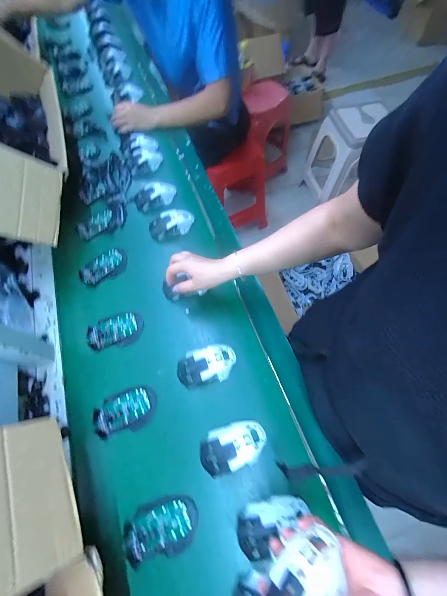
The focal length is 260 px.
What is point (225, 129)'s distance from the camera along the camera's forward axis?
100.6cm

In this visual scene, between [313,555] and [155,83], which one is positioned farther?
[155,83]

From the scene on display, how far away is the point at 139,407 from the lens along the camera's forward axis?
48.2cm

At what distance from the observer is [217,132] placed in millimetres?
1001

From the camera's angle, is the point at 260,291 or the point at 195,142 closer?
the point at 260,291

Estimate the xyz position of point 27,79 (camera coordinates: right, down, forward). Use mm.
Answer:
(-645, -721, 845)

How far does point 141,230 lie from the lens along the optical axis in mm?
690

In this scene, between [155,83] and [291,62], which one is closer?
[155,83]

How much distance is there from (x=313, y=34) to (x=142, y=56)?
70.73 inches

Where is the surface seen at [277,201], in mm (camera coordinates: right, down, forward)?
(363, -646, 1710)

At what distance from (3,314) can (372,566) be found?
0.691 m

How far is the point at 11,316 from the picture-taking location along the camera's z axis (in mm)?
523

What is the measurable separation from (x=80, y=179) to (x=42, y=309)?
382mm

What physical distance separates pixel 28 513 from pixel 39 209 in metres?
0.509

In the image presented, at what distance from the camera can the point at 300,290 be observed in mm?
1219

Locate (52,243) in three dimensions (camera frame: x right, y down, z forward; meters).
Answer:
(-0.355, -0.114, 0.532)

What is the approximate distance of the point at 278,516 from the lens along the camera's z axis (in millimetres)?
388

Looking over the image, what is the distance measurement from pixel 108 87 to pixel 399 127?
4.007 ft

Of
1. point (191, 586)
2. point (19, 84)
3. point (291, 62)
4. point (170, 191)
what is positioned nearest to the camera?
point (191, 586)

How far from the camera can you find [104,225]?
0.672m

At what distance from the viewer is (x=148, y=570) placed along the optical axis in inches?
14.94

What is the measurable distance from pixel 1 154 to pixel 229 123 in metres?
0.776

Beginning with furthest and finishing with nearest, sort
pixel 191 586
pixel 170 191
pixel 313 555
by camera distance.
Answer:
pixel 170 191, pixel 191 586, pixel 313 555
